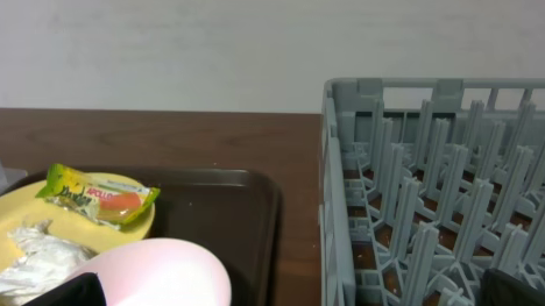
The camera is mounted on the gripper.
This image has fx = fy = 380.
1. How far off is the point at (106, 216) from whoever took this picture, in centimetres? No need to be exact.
37 cm.
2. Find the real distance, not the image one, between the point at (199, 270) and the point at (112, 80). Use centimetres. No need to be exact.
45 cm.
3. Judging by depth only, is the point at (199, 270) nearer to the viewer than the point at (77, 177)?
Yes.
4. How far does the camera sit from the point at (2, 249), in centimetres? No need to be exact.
35 cm.
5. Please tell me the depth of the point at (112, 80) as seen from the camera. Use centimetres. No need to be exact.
62 cm.
